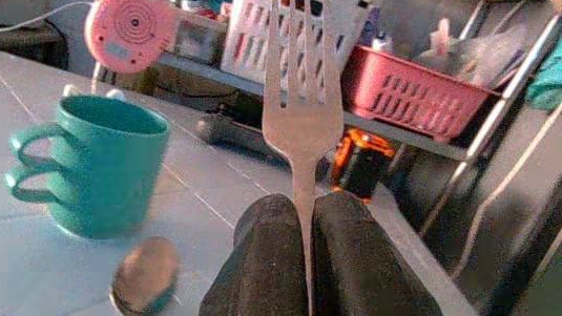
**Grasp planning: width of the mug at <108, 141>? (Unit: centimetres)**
That'd be about 10 centimetres.

